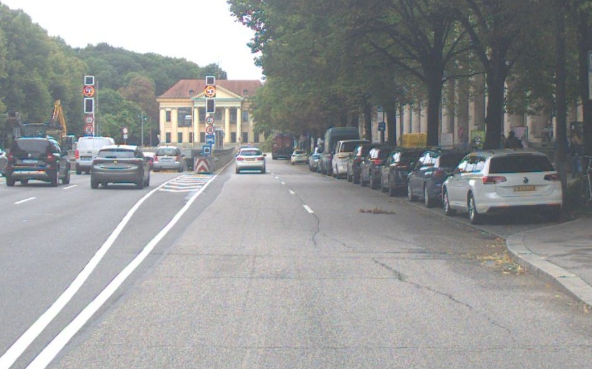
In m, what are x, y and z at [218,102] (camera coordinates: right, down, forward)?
(-5.17, -5.17, 68.92)

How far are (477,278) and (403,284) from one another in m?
1.12

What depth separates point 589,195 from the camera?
70.2 ft

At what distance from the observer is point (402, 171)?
106ft

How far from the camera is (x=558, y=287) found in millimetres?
11370

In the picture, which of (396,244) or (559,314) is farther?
(396,244)

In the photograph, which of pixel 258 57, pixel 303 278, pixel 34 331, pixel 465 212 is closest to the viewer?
pixel 34 331

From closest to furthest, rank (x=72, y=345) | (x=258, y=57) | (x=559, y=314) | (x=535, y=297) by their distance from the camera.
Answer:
(x=72, y=345) < (x=559, y=314) < (x=535, y=297) < (x=258, y=57)

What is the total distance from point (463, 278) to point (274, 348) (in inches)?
196

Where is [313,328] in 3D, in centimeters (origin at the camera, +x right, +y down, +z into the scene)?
(14, 115, 875)

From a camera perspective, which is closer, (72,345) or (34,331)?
(72,345)

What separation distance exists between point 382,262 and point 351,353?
6144 mm

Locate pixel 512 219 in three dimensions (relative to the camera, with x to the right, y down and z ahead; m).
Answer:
(4.41, 0.68, 21.19)

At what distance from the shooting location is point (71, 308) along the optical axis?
9.51 m

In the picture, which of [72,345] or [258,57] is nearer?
[72,345]

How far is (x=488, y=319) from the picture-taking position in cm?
923

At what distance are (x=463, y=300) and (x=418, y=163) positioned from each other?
19.4 meters

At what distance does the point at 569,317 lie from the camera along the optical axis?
367 inches

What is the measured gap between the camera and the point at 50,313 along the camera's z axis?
9.26 metres

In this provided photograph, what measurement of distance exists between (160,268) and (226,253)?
6.57ft

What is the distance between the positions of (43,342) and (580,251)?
8.33 meters

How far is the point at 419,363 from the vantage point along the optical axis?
7.27 m

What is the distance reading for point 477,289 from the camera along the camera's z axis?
1123 cm
